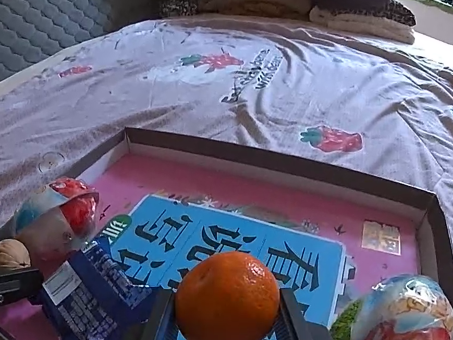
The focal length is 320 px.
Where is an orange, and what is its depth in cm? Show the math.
Pixel: (229, 296)
Edges: (187, 339), (267, 267)
Size in the image = √((267 − 187)² + (339 − 267)²) = 108 px
Real size ≈ 3.6 cm
Distance = focal length × real size ÷ size in the image = 320 × 3.6 ÷ 108 = 10.7 cm
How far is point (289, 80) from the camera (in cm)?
45.8
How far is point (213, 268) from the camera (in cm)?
10.5
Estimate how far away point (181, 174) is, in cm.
28.7
